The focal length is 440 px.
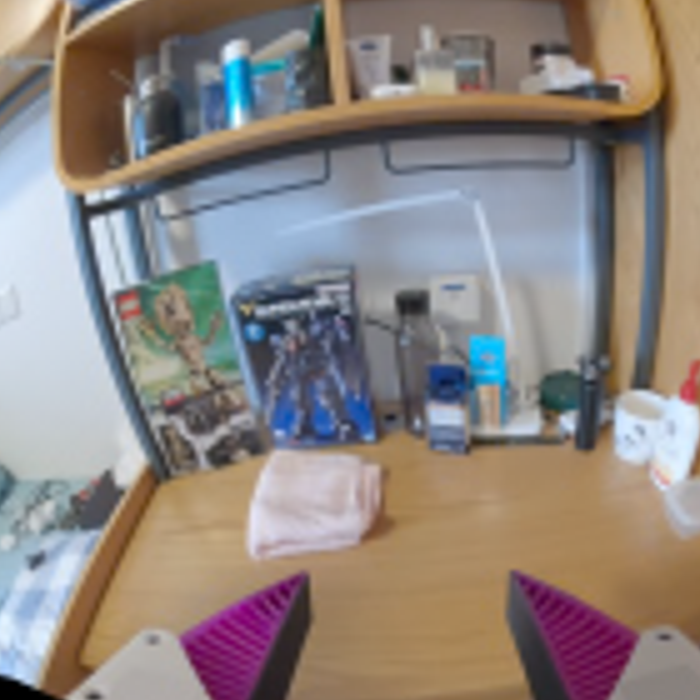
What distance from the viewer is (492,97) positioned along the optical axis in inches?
17.39

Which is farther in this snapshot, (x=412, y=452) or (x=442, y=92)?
(x=412, y=452)

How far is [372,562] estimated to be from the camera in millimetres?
523

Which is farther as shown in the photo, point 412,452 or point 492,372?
point 412,452

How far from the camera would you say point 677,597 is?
34.5cm

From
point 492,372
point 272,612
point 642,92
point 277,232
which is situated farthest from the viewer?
point 277,232

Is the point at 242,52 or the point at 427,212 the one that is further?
the point at 427,212

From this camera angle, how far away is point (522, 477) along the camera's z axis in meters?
0.620

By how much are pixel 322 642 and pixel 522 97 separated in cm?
68.7

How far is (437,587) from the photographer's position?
467 millimetres

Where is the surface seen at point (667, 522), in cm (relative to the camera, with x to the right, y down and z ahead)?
(44.0, 22.9, 45.6)

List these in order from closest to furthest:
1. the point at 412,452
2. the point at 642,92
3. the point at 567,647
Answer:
the point at 567,647 < the point at 642,92 < the point at 412,452

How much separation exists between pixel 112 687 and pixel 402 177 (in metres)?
0.809

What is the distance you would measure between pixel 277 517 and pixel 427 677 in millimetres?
314

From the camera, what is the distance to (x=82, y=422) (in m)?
1.013

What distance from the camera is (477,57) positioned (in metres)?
0.545

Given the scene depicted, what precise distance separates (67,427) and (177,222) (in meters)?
0.670

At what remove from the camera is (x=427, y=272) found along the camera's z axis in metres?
0.821

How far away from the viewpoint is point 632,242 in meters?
0.641

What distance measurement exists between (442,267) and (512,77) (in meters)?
0.400

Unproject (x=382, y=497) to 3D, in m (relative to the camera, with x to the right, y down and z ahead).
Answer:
(0.047, 0.223, 0.641)

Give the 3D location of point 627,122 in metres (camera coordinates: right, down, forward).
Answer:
(0.416, -0.383, 0.516)

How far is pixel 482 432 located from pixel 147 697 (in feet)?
2.353
